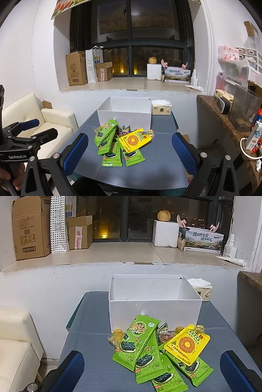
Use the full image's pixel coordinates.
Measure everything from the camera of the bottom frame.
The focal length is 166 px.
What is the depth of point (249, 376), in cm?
7.5
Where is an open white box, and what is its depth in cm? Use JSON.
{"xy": [155, 310], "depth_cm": 49.0}
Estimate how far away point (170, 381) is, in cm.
35.7
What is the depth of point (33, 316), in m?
0.774
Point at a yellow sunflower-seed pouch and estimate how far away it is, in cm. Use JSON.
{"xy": [187, 345], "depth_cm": 43.1}
